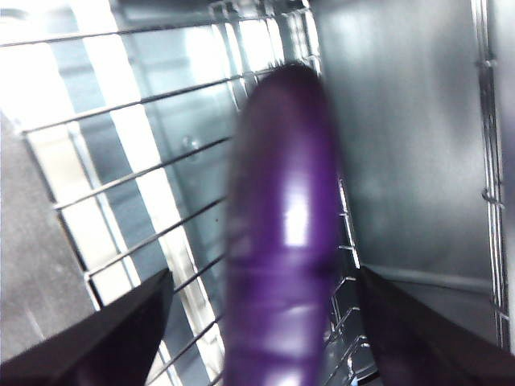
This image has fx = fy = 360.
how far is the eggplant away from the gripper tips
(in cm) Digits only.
2.8

